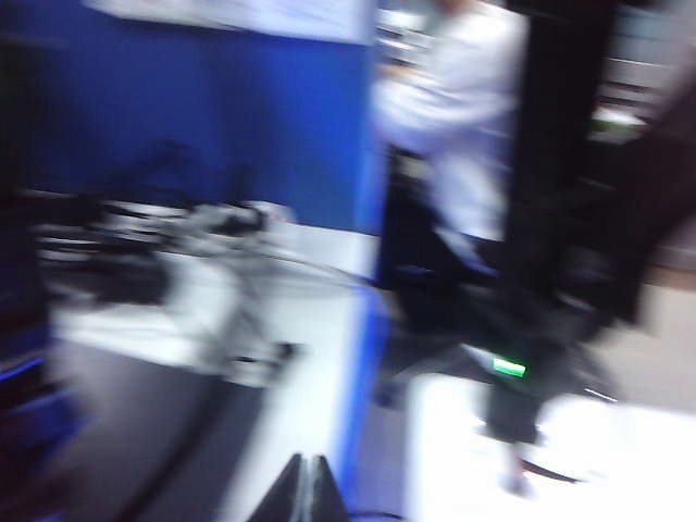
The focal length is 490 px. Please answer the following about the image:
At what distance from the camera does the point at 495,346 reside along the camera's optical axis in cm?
37.0

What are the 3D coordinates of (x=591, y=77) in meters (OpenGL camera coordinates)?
(0.120, 0.095, -0.255)

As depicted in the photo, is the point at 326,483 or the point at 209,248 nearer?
the point at 326,483

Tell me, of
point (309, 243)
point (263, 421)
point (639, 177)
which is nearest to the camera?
point (263, 421)

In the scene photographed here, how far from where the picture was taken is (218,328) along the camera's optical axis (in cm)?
42.9

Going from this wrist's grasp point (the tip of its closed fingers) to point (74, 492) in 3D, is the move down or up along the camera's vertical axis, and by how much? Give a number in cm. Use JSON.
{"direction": "down", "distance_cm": 9.1}

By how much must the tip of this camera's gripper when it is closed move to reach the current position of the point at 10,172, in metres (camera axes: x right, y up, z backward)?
(-0.096, 0.065, -0.056)

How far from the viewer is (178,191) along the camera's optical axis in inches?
27.02

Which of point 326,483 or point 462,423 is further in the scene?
point 462,423

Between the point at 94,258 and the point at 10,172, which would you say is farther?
the point at 94,258

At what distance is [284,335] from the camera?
1.446ft

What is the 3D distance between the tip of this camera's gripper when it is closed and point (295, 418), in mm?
286

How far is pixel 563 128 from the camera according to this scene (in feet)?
0.890

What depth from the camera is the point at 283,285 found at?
50.1 cm

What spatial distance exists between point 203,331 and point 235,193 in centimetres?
27.0

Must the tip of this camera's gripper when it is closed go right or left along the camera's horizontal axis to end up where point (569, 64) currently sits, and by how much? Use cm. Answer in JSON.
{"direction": "right", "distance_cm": 11.8}

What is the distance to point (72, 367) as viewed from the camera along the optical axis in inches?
13.77

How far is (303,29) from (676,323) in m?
1.582

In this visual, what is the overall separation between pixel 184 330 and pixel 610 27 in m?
0.366

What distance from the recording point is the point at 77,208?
55.7 cm

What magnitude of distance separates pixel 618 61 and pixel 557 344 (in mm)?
190

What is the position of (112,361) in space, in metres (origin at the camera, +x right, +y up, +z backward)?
(-0.176, -0.072, -0.357)

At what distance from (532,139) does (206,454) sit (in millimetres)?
272

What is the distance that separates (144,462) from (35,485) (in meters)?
0.058

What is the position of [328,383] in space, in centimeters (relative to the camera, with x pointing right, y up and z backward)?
(-2.3, -9.9, -40.2)

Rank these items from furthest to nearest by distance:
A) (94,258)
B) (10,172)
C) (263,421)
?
(94,258) → (263,421) → (10,172)

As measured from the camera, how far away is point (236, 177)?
2.152 ft
